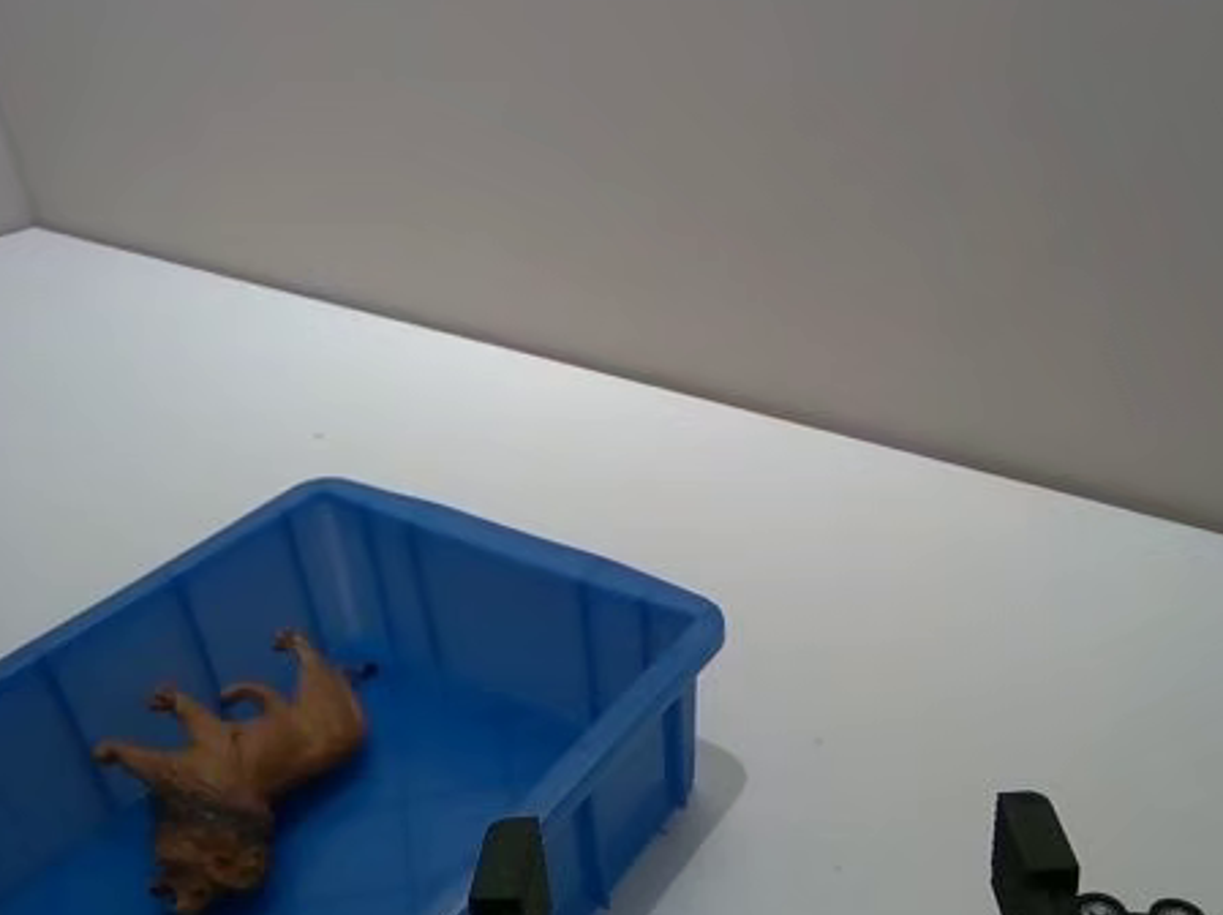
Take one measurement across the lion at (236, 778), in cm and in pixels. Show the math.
Real size: about 7.0 cm
Edges: (153, 817), (362, 719)
Size in pixels = sqrt((362 - 153)^2 + (817 - 719)^2) = 231 px
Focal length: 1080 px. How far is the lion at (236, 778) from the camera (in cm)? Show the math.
Depth = focal length * real size / size in pixels = 1080 * 7.0 / 231 = 32.7 cm
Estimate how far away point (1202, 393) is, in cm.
47.9
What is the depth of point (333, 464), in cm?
54.3
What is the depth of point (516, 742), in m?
0.382
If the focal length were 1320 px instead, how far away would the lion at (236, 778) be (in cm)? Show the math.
Depth = focal length * real size / size in pixels = 1320 * 7.0 / 231 = 40.0 cm
